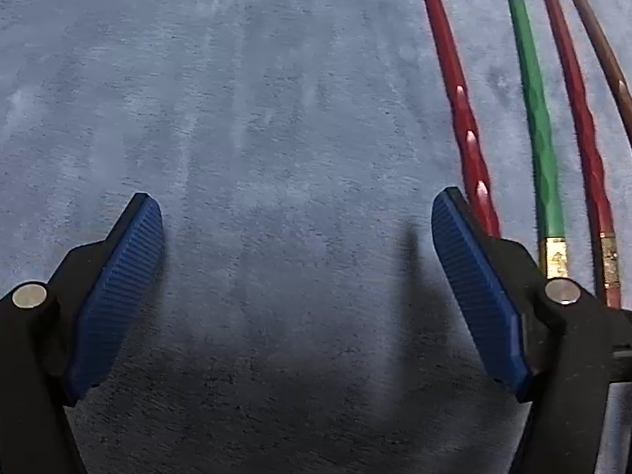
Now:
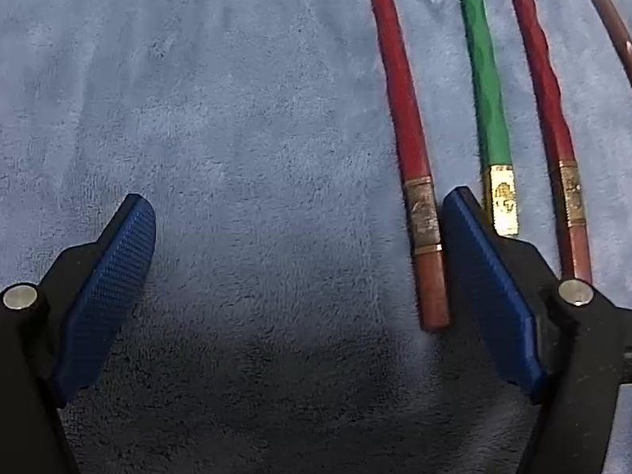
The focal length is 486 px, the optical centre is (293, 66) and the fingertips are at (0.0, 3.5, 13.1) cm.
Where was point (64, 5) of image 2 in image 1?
[161, 74]
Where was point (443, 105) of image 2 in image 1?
[509, 183]
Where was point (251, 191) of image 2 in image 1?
[350, 259]
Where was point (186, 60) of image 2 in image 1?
[286, 136]
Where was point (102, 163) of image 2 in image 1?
[211, 233]
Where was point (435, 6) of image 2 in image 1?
[501, 90]
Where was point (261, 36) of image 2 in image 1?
[354, 116]
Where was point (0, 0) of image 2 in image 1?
[93, 63]
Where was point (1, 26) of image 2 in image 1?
[97, 90]
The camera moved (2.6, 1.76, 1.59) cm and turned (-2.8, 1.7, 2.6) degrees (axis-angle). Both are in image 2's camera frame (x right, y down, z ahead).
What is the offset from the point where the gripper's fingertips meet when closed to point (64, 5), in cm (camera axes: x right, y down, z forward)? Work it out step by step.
Same point in image 1: (161, 74)
Lens distortion: too large to triangulate
Depth: about 15.3 cm
Right of the camera: about -7.9 cm
Down from the camera: about -2.1 cm
From the fingertips = (right, down, depth) - fingertips = (-7.9, -2.1, 15.3) - (0.0, 3.5, 13.1) = (-7.9, -5.6, 2.2) cm
Would the fingertips close on that exact spot? no
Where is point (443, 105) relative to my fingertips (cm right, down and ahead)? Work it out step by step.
Same point in image 1: (509, 183)
Lens distortion: too large to triangulate
Depth: about 13.9 cm
Right of the camera: about 4.5 cm
Down from the camera: about 1.1 cm
From the fingertips = (right, down, depth) - fingertips = (4.5, 1.1, 13.9) - (0.0, 3.5, 13.1) = (4.5, -2.4, 0.8) cm
Would the fingertips close on that exact spot? no
